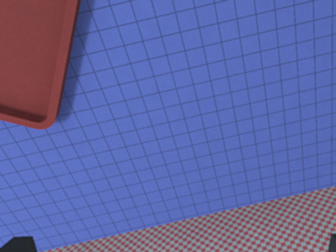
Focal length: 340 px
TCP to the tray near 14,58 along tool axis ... 22.8 centimetres
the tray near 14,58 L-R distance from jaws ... 17.1 centimetres left
